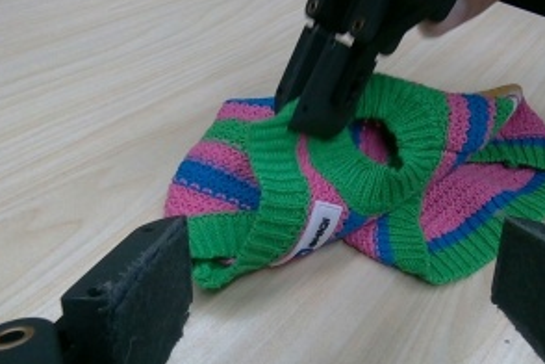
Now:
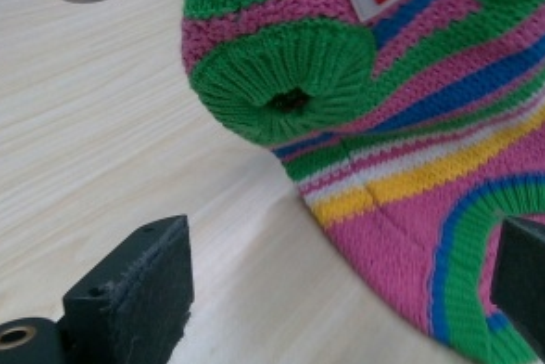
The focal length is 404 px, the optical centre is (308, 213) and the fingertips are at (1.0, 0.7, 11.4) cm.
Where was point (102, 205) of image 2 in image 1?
[123, 142]
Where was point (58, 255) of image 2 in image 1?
[83, 181]
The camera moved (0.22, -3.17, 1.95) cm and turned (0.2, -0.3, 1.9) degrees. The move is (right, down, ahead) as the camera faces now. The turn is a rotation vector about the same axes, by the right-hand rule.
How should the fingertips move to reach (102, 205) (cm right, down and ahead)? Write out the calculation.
Match in image 1: (123, 142)
Lens distortion: small
Without the rotation = (123, 142) rotated by (-0.2, 0.3, -1.9) degrees = (123, 150)
Parallax in y = 150 - 205 = -55 px
Pixels from centre = 150 - 213 = -63 px
Depth = (focal length · move down - pixels from centre · move ahead) / parallax = (404 · (-3.17) - (-63) · 1.95) / (-55) = (-1280.68 - (-122.85)) / (-55) = -1157.83 / (-55) = 21.1 cm
Right of the camera = (x - centre x) · depth / focal length = (102 - 308) · 21.1 / 404 = -10.8 cm
Down from the camera = (y - centre y) · depth / focal length = (205 - 213) · 21.1 / 404 = -0.4 cm
From the fingertips = (right, down, depth) - fingertips = (-10.8, -0.4, 21.1) - (1.0, 0.7, 11.4) = (-11.8, -1.1, 9.7) cm
Between the fingers? no
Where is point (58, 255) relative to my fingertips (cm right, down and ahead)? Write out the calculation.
Match in image 1: (83, 181)
Lens distortion: small
Without the rotation = (83, 181) rotated by (-0.2, 0.3, -1.9) degrees = (85, 190)
Parallax in y = 190 - 255 = -65 px
Pixels from centre = 190 - 213 = -23 px
Depth = (focal length · move down - pixels from centre · move ahead) / parallax = (404 · (-3.17) - (-23) · 1.95) / (-65) = (-1280.68 - (-44.85)) / (-65) = -1235.83 / (-65) = 19.0 cm
Right of the camera = (x - centre x) · depth / focal length = (58 - 308) · 19.0 / 404 = -11.8 cm
Down from the camera = (y - centre y) · depth / focal length = (255 - 213) · 19.0 / 404 = 2.0 cm
From the fingertips = (right, down, depth) - fingertips = (-11.8, 2.0, 19.0) - (1.0, 0.7, 11.4) = (-12.8, 1.3, 7.6) cm
Between the fingers? no
